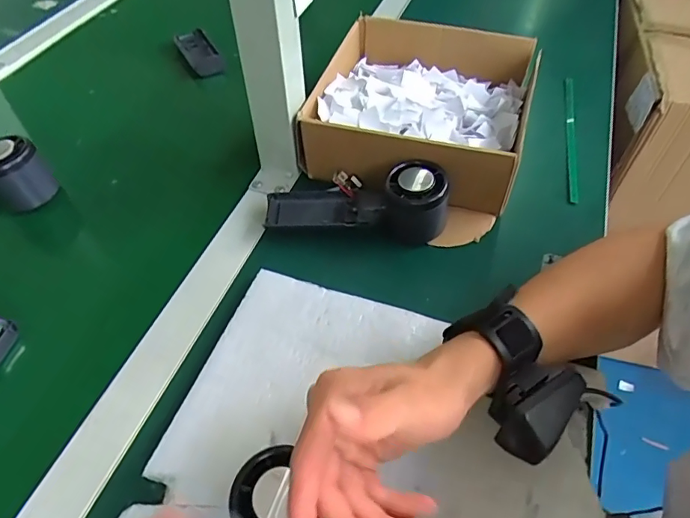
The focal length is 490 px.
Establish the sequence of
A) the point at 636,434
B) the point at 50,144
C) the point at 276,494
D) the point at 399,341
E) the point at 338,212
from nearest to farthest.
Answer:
the point at 276,494 → the point at 399,341 → the point at 338,212 → the point at 50,144 → the point at 636,434

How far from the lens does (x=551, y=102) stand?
61.3 cm

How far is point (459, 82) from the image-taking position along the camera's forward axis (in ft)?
1.75

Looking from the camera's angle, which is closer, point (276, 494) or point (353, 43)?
point (276, 494)

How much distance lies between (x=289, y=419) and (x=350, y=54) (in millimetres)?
445

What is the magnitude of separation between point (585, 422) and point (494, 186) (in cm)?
20.6

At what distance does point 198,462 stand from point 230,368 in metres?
0.07

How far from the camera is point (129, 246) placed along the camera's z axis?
632mm

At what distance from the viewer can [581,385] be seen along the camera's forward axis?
319 millimetres

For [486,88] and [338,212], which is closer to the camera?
[338,212]

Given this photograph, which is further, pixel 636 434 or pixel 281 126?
pixel 636 434

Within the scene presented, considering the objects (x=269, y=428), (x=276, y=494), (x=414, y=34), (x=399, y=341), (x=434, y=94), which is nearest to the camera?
(x=276, y=494)

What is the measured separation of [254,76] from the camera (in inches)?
16.91

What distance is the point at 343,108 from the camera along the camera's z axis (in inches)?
18.94

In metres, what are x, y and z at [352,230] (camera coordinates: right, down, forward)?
(0.006, -0.026, 0.440)

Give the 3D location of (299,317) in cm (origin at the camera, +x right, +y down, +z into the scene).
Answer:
(-3.6, 4.7, 39.3)

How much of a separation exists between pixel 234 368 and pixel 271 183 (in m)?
0.21

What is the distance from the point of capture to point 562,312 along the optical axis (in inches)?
12.87

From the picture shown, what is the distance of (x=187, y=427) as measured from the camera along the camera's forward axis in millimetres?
337

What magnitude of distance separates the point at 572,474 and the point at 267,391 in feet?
0.69

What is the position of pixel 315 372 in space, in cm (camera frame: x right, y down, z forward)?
(-2.2, 8.4, 36.4)

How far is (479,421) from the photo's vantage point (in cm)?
32.4

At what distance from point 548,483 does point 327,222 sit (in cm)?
25.8
